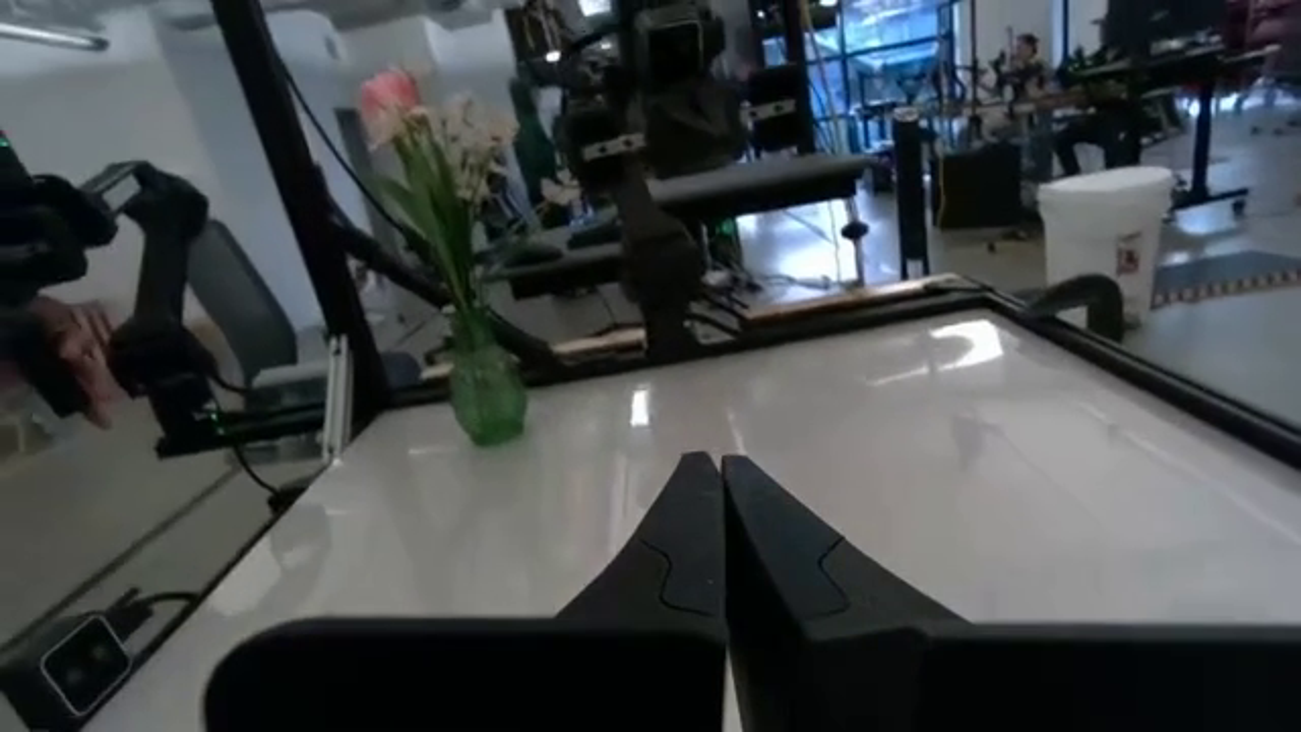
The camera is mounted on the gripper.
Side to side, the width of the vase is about seven centimetres.
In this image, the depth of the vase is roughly sixty-two centimetres.
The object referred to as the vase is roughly thirteen centimetres long.
